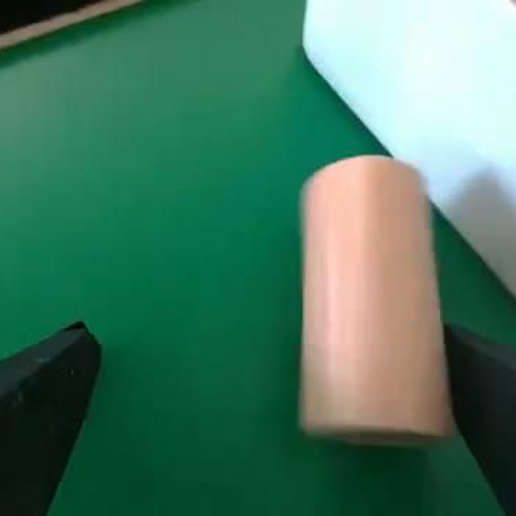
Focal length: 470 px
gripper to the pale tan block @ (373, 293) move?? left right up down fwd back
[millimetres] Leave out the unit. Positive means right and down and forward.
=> 19, -19, -13
